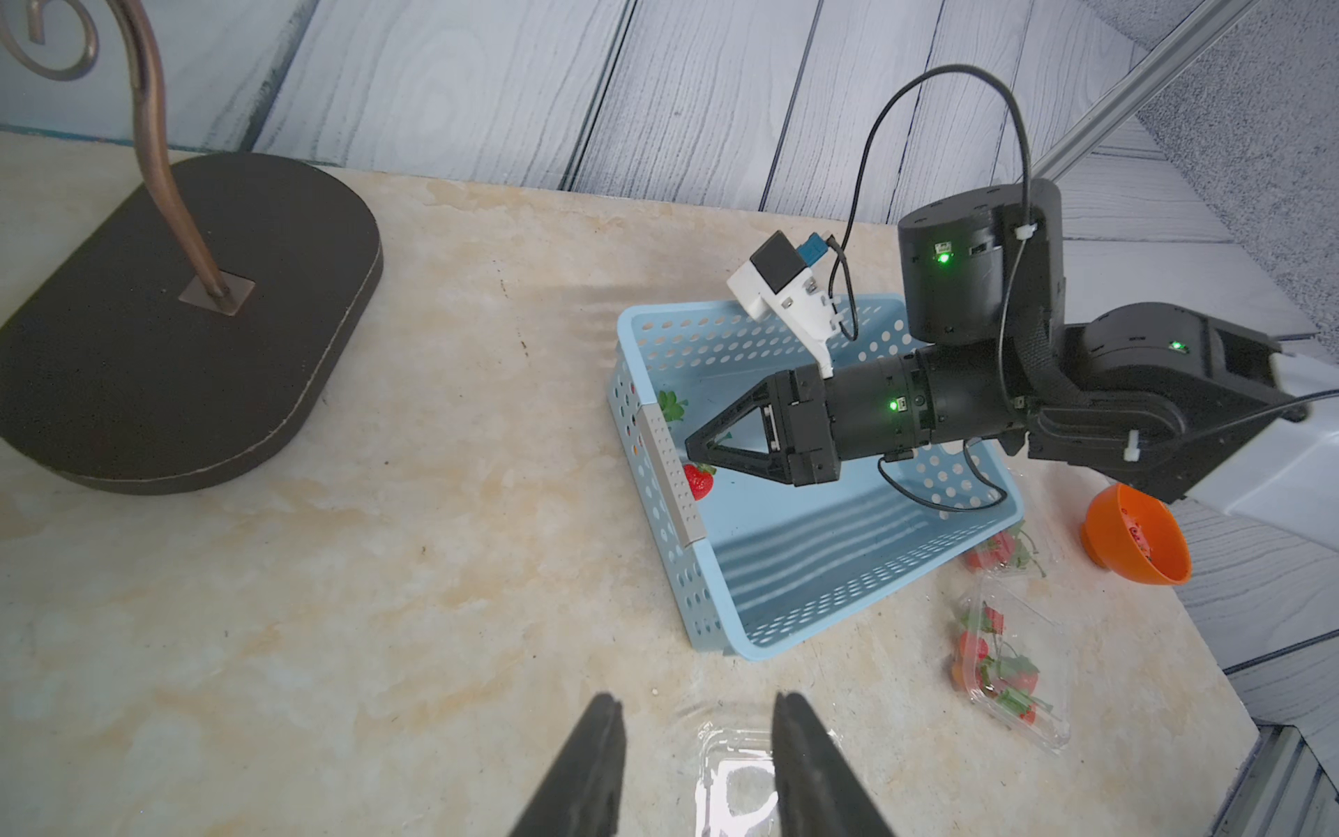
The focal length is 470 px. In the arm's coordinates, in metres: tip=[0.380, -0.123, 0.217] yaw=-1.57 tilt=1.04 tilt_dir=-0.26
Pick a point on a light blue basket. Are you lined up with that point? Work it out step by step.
Light blue basket: at (778, 556)
Spot straight below the gripper: (533, 710)
Gap right in the picture: about 0.166 m
Gap up in the picture: about 0.096 m
Picture right, in the arm's axes = (cos(yaw), sin(yaw)) = (cos(-1.57), sin(-1.57)) = (0.001, -1.000)
Picture up, in the arm's axes = (-sin(yaw), cos(yaw)) = (1.000, 0.001)
Move = gap right * picture right + gap up * picture up = 0.166 * (0.001, -1.000) + 0.096 * (1.000, 0.001) = (0.096, -0.166) m
Target = tip + move = (0.380, -0.123) + (0.096, -0.166) = (0.476, -0.289) m
Distance to move = sqrt(0.096^2 + (-0.166)^2) = 0.192 m
Lined up (within 0.02 m)? 0.192 >= 0.02, so no
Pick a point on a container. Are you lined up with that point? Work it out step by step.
Container: at (1011, 652)
Spot straight below the gripper: (533, 710)
Gap right in the picture: about 0.400 m
Gap up in the picture: about 0.042 m
Picture right, in the arm's axes = (cos(yaw), sin(yaw)) = (cos(-1.57), sin(-1.57)) = (0.001, -1.000)
Picture up, in the arm's axes = (-sin(yaw), cos(yaw)) = (1.000, 0.001)
Move = gap right * picture right + gap up * picture up = 0.400 * (0.001, -1.000) + 0.042 * (1.000, 0.001) = (0.042, -0.400) m
Target = tip + move = (0.380, -0.123) + (0.042, -0.400) = (0.422, -0.523) m
Distance to move = sqrt(0.042^2 + (-0.400)^2) = 0.402 m
Lined up (within 0.02 m)? 0.402 >= 0.02, so no
